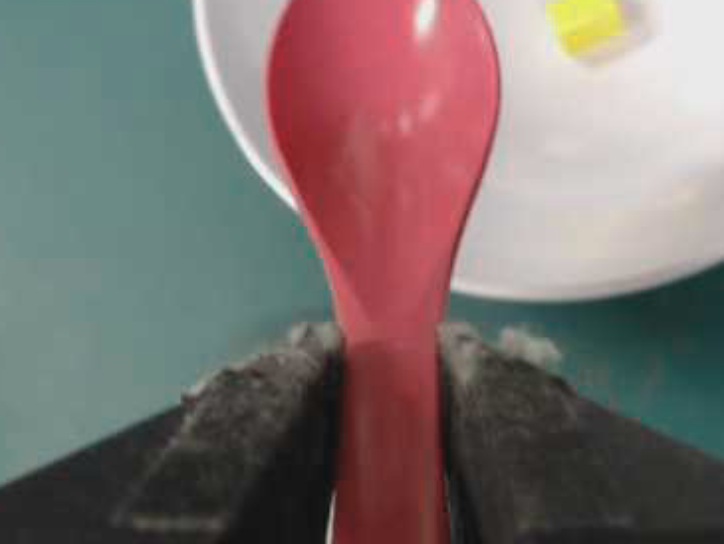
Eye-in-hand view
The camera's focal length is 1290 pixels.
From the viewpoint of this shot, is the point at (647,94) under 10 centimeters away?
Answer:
no
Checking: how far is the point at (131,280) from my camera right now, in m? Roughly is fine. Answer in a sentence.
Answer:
The point at (131,280) is at a depth of 0.33 meters.
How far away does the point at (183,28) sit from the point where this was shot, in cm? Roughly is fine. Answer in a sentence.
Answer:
The point at (183,28) appears at a camera distance of 35 centimeters.
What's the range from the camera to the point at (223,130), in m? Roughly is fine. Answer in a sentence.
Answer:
The distance between the lens and the point at (223,130) is 0.34 meters.
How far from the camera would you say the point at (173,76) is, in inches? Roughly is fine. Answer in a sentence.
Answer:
The point at (173,76) is at a depth of 14 inches.
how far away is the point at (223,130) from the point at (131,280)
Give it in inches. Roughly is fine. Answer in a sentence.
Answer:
The vector from the point at (131,280) to the point at (223,130) has a length of 2 inches.
